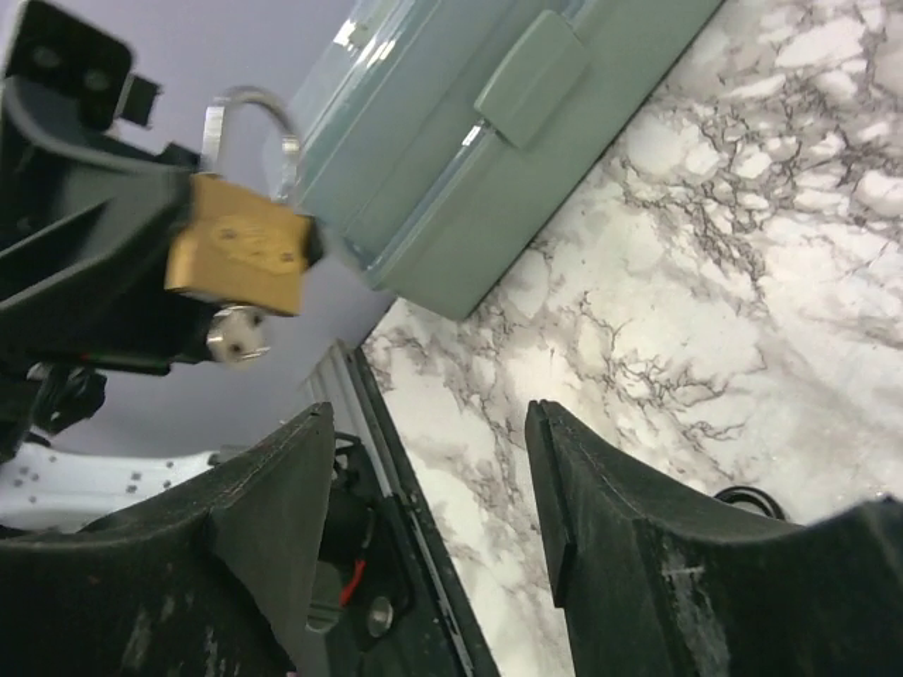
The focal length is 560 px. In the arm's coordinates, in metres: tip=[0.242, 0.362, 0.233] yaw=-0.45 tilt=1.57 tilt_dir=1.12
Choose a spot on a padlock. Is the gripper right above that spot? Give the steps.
Padlock: at (236, 254)
Spot straight below the gripper: (756, 586)
Gap right in the image ≈ -0.017 m
Gap up in the image ≈ 0.031 m
Image right, in the arm's axes = (cos(yaw), sin(yaw)) = (cos(-0.45), sin(-0.45)) = (0.900, -0.435)
Image up, in the arm's axes = (-sin(yaw), cos(yaw)) = (0.435, 0.900)
Move = gap right · image right + gap up · image up = -0.017 · (0.900, -0.435) + 0.031 · (0.435, 0.900) = (-0.002, 0.035) m
Target = tip + move = (0.242, 0.362) + (-0.002, 0.035) = (0.240, 0.397) m
Distance to move = √((-0.002)² + 0.035²) = 0.035 m
Lined up (within 0.02 m)? 0.035 ≥ 0.02, so no
